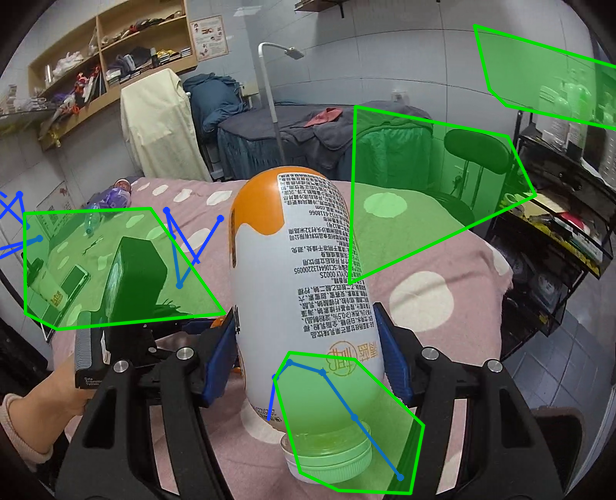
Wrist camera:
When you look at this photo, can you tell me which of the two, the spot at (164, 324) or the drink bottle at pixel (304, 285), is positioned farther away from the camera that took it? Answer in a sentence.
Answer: Seen from the camera, of the spot at (164, 324) and the drink bottle at pixel (304, 285) the further one is the spot at (164, 324).
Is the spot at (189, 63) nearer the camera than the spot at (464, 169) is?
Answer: no
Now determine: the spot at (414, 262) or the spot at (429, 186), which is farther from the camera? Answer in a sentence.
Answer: Of the spot at (414, 262) and the spot at (429, 186), the more remote from the camera is the spot at (429, 186).
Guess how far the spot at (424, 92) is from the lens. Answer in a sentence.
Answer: Looking through the camera, the spot at (424, 92) is about 35.0 inches away.
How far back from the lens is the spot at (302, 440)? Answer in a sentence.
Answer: From where the picture was taken, the spot at (302, 440) is about 2.7 inches away.
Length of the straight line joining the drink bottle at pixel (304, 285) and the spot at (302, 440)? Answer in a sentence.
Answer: The 3D distance between the drink bottle at pixel (304, 285) and the spot at (302, 440) comes to 2.4 inches.
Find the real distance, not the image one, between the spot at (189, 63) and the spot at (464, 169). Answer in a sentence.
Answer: A string stretched from the spot at (189, 63) to the spot at (464, 169) would measure 74.8 inches.
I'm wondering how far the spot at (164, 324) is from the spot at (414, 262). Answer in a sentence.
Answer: The real-world distance between the spot at (414, 262) and the spot at (164, 324) is approximately 11.0 inches.
